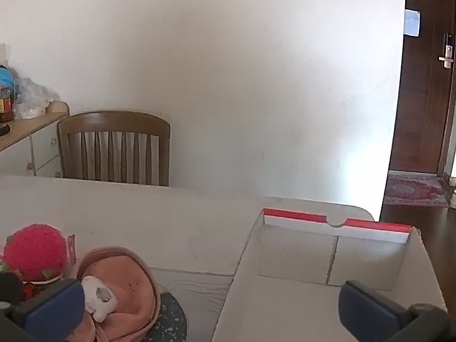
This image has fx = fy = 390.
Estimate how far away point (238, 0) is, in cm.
129.6
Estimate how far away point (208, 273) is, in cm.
57.1
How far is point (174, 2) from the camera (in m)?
1.32
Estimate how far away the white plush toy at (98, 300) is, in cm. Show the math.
Actual size ≈ 4.9 cm
Edges: (81, 281), (110, 313)
Size in the image = √((110 - 81)² + (313 - 281)²) = 43 px
Depth = focal length · actual size / size in the image = 390 · 4.9 / 43 = 44.4 cm
